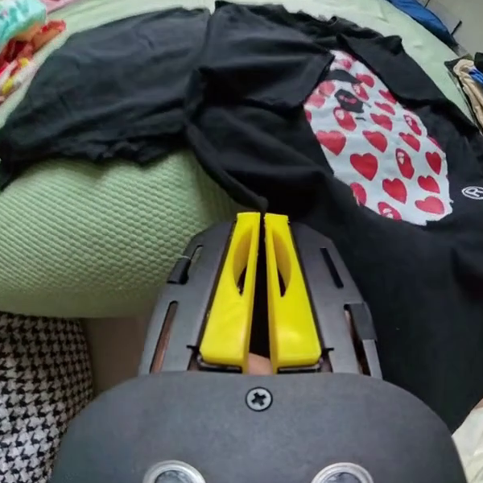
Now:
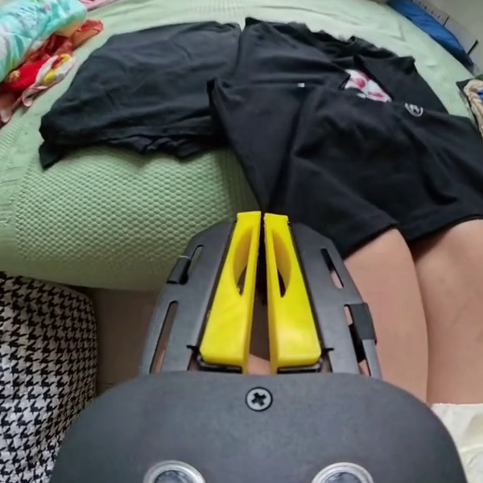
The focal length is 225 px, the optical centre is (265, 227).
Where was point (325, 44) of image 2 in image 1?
[305, 24]
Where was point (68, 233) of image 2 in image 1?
[28, 263]
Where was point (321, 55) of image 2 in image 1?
[301, 35]
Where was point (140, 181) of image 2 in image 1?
[97, 196]
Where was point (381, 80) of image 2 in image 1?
[368, 60]
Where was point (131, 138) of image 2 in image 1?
[85, 146]
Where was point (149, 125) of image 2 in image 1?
[104, 128]
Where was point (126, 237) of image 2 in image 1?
[89, 265]
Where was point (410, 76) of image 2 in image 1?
[398, 55]
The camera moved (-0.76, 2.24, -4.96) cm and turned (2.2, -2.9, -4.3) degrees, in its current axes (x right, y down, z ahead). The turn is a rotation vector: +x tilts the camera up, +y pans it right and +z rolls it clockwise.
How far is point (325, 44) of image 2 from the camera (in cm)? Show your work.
In image 1: (305, 24)
Lens distortion: too large to triangulate
Depth ≈ 44.6 cm
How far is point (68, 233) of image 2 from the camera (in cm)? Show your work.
In image 1: (28, 263)
Lens distortion: too large to triangulate
Depth ≈ 24.3 cm
